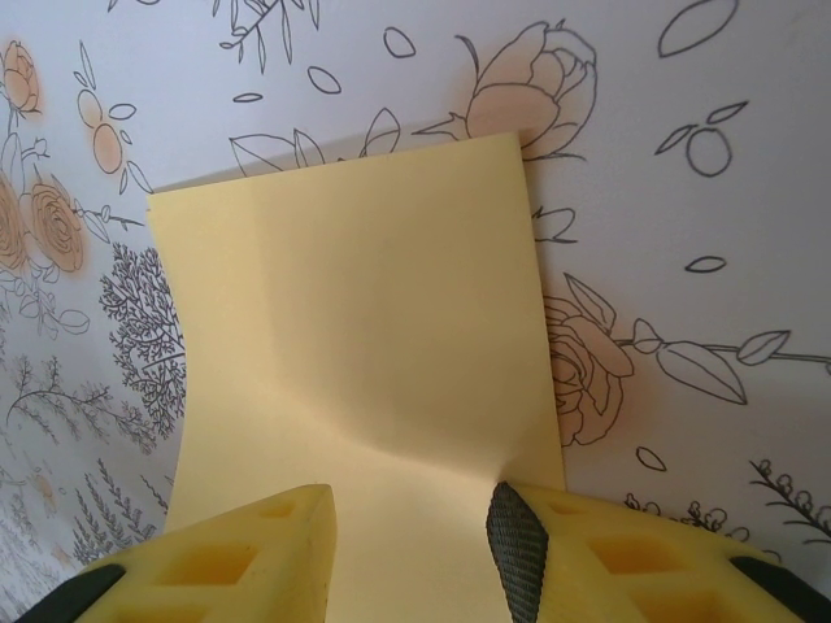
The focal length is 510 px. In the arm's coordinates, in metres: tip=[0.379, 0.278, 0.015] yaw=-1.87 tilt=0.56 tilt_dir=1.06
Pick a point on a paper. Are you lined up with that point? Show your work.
Paper: at (364, 326)
Where the gripper would land: (438, 489)
Gap right in the image ≈ -0.015 m
Gap up in the image ≈ 0.031 m
Image right, in the arm's axes = (cos(yaw), sin(yaw)) = (cos(-1.87), sin(-1.87)) = (-0.295, -0.956)
Image up, in the arm's axes = (-sin(yaw), cos(yaw)) = (0.956, -0.295)
Move = gap right * image right + gap up * image up = -0.015 * (-0.295, -0.956) + 0.031 * (0.956, -0.295) = (0.034, 0.005) m
New position = tip + move = (0.379, 0.278) + (0.034, 0.005) = (0.413, 0.283) m
Distance to move = sqrt(0.034^2 + 0.005^2) = 0.034 m
Lined up (within 0.02 m)? 0.034 >= 0.02, so no
